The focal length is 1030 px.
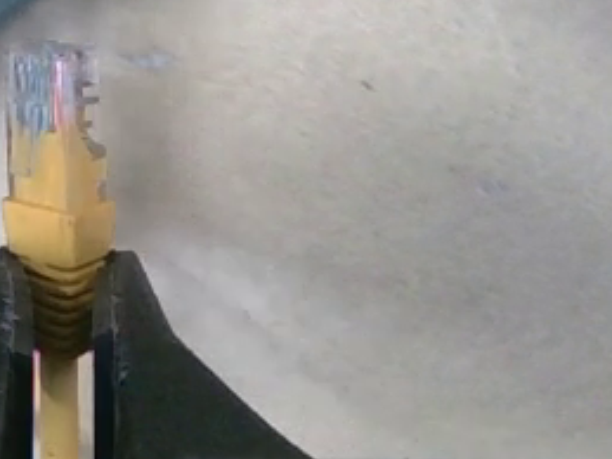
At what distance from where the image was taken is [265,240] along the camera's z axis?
6.55 inches

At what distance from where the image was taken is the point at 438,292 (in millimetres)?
170

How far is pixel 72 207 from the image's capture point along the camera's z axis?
12.9 cm

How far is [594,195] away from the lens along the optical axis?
0.533 ft

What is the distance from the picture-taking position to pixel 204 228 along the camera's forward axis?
0.166 m

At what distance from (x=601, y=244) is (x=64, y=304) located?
87 mm

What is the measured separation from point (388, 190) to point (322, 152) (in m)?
0.012

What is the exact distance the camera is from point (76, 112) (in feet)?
0.426

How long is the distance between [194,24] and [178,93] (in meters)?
0.011

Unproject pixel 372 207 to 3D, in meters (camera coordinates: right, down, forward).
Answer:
(0.009, -0.004, 0.164)

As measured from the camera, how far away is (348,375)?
0.177 meters

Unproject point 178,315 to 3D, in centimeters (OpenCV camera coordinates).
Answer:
(-2.2, 1.4, 17.3)

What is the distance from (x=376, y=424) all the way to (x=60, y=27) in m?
0.085

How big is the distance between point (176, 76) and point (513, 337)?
0.067 meters

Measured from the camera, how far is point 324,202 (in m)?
0.163

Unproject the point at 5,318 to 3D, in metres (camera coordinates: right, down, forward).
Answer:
(-0.033, 0.010, 0.110)

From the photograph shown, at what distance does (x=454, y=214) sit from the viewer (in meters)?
0.164
